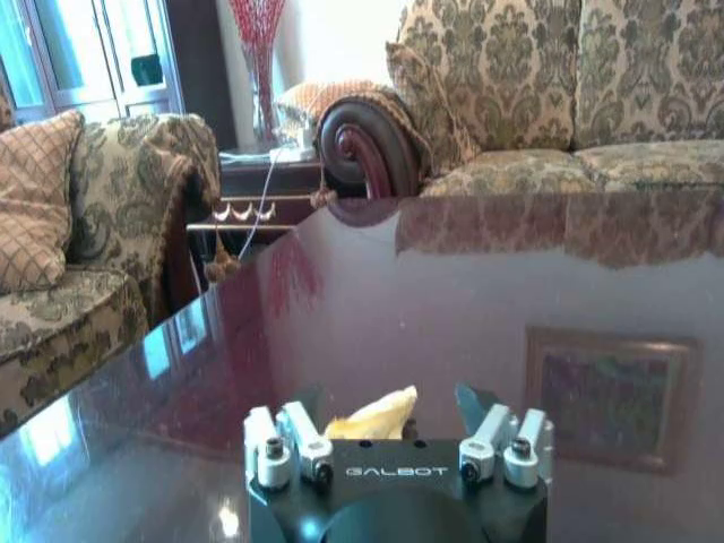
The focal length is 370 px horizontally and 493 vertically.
(1) In three-dimensional space, how far apart are the point at (43,439) and the point at (489,321) (centimeters)? No need to be exact. Say it as you would aloud.
Solution: thirty-four centimetres
(2) In three-dimensional space, how far apart are the point at (606,40) and the point at (578,506) (centimeters)? No need to be exact. Say it as you would aloud.
Solution: one hundred sixty-five centimetres
(3) In three-dimensional space, how far apart are the point at (587,229) and the point at (623,238) (centimeters)? No need to be exact. Say it as you would aloud.
Solution: five centimetres
